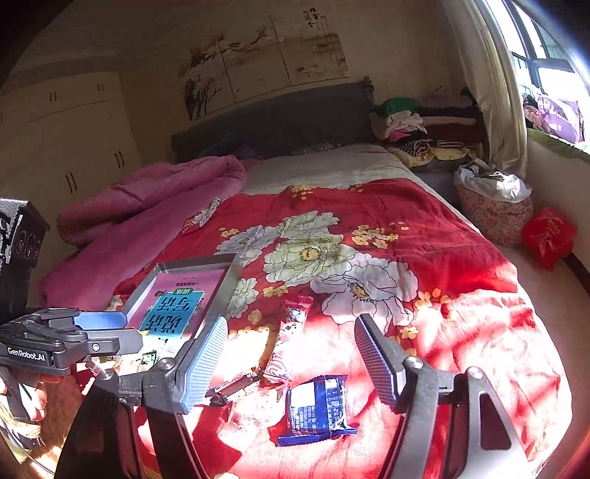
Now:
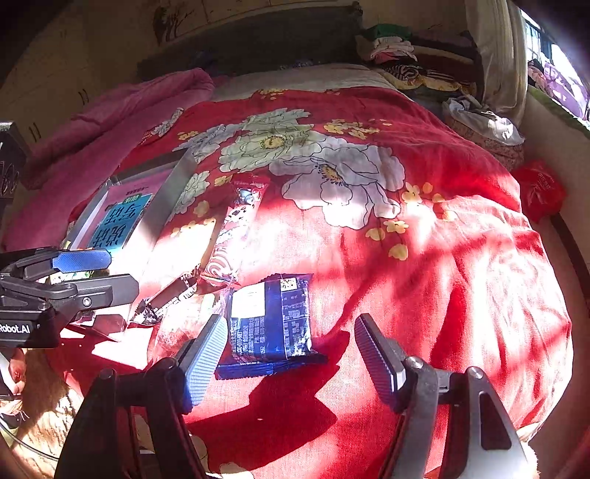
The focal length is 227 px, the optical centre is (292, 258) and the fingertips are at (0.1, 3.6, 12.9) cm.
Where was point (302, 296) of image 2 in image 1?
[340, 391]
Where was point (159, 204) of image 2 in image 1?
[216, 307]
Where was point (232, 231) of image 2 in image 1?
[286, 343]
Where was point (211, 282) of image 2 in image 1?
[270, 379]
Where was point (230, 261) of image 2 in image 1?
[285, 365]
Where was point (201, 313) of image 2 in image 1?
[269, 403]
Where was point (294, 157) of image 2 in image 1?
[330, 276]
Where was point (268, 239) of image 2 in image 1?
[312, 347]
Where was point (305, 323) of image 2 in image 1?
[342, 409]
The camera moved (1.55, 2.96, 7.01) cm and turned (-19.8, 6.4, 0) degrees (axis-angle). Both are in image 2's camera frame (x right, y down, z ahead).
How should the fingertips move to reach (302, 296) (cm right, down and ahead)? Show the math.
Match in image 1: (340, 391)
Lens distortion: too large to triangulate
Depth by eye: about 14.0 cm
Right of the camera = (x - centre x) * depth / focal length = (302 - 292) * 14.0 / 227 = 0.6 cm
Down from the camera = (y - centre y) * depth / focal length = (296 - 258) * 14.0 / 227 = 2.3 cm
From the fingertips = (right, down, depth) - fingertips = (0.6, 2.3, 14.0) - (0.1, 3.6, 12.9) = (0.5, -1.3, 1.1) cm
Between the fingers? maybe
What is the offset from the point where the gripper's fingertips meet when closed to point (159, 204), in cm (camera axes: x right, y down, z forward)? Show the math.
Match in image 1: (216, 307)
Lens distortion: too large to triangulate
Depth by eye: about 23.8 cm
Right of the camera: about -16.2 cm
Down from the camera: about -6.6 cm
From the fingertips = (right, down, depth) - fingertips = (-16.2, -6.6, 23.8) - (0.1, 3.6, 12.9) = (-16.3, -10.2, 10.9) cm
Between the fingers? no
